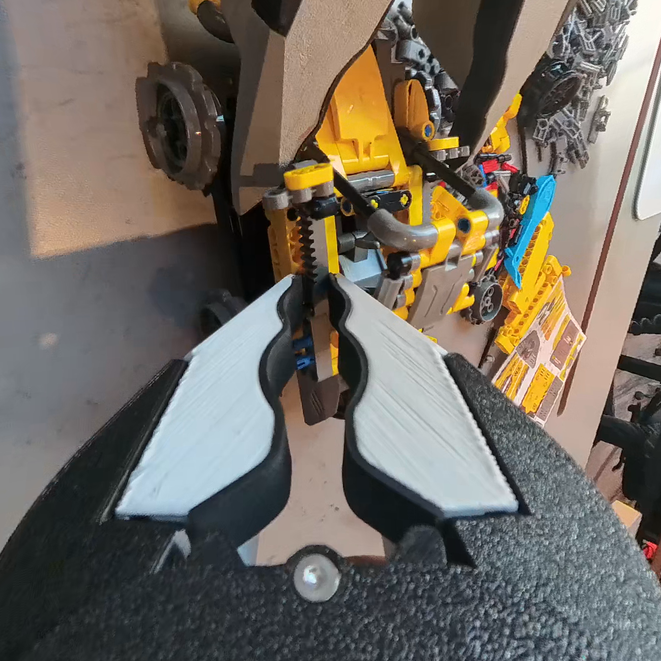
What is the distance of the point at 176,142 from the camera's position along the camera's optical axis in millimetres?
141

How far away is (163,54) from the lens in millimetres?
145

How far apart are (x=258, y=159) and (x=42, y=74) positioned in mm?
77

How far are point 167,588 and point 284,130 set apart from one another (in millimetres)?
111

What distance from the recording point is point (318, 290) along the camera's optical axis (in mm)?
140

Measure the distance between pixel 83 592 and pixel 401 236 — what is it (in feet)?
0.344

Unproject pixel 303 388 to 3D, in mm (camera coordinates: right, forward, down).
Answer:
(-13, 178, 26)

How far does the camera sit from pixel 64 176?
0.137m

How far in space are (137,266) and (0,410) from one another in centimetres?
7.2

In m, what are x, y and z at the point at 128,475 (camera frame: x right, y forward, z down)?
(-0.035, 0.068, 0.025)

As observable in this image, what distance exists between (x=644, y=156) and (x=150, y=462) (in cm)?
57.6

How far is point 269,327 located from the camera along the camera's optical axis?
4.18 inches

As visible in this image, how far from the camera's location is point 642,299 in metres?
1.832

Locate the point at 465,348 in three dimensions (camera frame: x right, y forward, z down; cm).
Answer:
(11.1, 33.7, 1.5)

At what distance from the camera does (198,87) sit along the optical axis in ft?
0.418

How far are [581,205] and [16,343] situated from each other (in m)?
0.449

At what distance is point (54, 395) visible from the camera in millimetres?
155

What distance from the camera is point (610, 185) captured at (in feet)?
1.367
